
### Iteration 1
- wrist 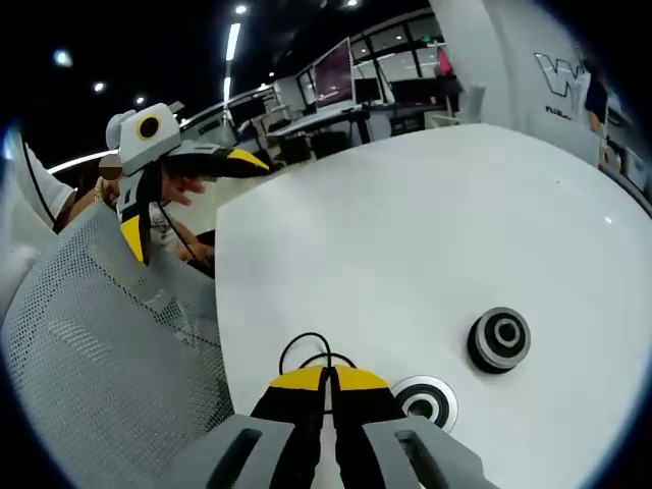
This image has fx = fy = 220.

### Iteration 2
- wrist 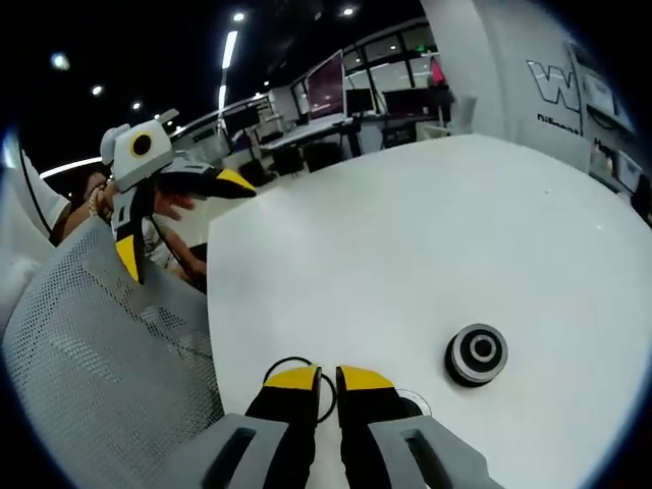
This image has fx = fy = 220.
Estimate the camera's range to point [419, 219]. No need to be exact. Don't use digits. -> twenty-six centimetres
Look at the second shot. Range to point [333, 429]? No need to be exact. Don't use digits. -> eleven centimetres
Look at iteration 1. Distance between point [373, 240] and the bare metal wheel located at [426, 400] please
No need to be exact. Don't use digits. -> sixteen centimetres
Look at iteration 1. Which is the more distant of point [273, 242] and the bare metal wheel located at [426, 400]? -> point [273, 242]
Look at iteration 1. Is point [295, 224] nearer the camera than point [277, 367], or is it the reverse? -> point [277, 367]
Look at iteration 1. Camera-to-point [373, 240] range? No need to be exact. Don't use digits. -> twenty-two centimetres
